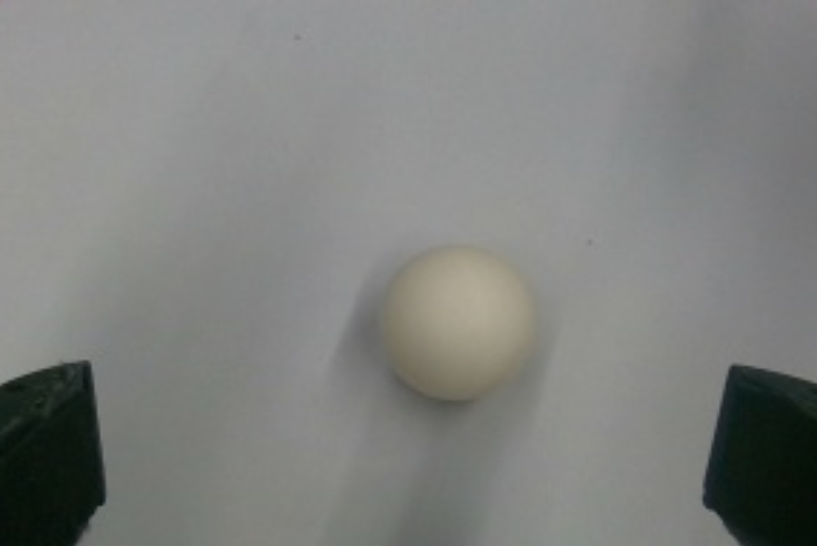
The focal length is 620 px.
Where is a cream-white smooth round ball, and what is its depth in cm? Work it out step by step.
Pixel: (461, 321)
Opposite edges: (381, 323), (535, 323)
Span in the image = 535 − 381 = 154 px
Actual span ≈ 3.9 cm
Depth = focal length × actual span / span in the image = 620 × 3.9 / 154 = 15.7 cm
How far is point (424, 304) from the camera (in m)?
0.148
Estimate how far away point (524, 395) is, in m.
0.177
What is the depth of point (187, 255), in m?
0.201
